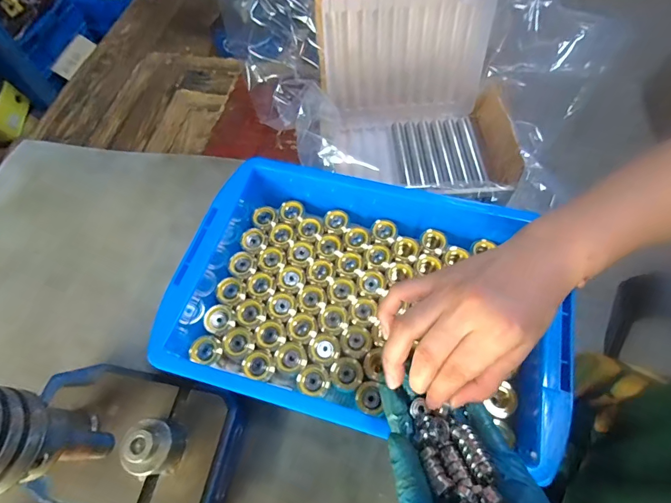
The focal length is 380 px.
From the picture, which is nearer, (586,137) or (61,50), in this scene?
(61,50)

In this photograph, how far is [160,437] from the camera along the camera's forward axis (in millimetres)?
328

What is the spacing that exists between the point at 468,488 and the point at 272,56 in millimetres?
548

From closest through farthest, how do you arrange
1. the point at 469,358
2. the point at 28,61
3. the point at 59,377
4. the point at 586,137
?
the point at 469,358
the point at 59,377
the point at 28,61
the point at 586,137

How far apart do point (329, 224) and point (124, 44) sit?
0.62 m

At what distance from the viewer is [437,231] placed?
42.3 centimetres

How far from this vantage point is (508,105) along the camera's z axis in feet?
1.80

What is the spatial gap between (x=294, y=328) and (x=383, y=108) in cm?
36.3

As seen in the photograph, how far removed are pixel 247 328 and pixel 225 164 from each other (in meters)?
0.29

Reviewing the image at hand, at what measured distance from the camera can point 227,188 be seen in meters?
0.41

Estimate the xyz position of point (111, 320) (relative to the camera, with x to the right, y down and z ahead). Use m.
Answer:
(-0.271, 0.084, 0.455)

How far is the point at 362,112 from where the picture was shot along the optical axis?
22.27 inches

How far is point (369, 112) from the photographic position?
0.57 metres

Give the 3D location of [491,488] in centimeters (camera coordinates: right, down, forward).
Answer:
(9.4, 14.2, 22.4)

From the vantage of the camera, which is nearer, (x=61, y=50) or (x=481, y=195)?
(x=481, y=195)

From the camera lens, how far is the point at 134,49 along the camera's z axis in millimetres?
731

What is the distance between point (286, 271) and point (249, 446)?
187mm

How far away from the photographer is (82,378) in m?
0.38

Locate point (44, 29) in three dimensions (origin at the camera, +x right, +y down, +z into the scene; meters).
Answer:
(-0.909, -0.692, 1.187)

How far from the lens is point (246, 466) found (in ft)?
1.26

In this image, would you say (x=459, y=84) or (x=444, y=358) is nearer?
(x=444, y=358)

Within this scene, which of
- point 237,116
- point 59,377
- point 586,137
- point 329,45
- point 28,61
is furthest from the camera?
point 586,137

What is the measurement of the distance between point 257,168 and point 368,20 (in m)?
0.24
